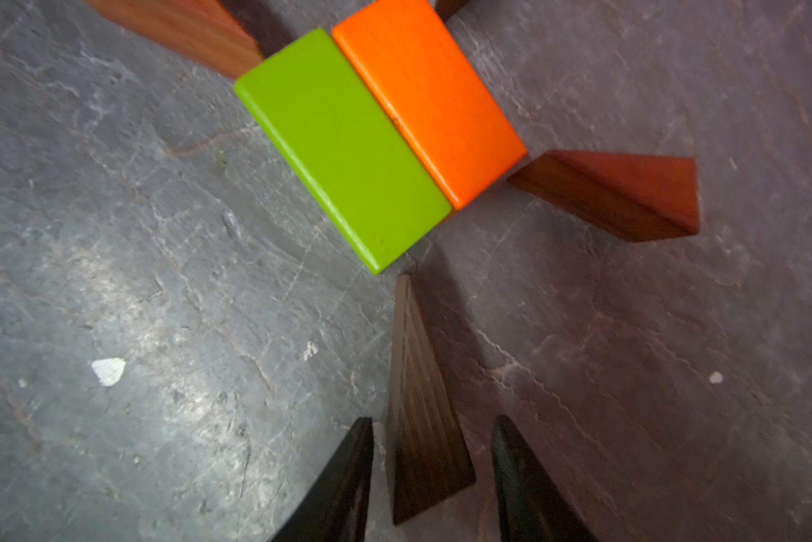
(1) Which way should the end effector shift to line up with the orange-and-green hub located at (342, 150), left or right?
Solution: Left.
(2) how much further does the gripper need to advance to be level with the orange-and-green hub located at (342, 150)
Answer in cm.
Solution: Roughly 2.6 centimetres.
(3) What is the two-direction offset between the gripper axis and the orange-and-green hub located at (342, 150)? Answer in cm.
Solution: Left by 2.5 centimetres / up by 7.7 centimetres.
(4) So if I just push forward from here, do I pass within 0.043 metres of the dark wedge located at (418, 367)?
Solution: Yes.
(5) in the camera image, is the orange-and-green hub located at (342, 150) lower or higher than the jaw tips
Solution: Higher.
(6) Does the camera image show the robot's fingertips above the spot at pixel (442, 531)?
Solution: Yes.
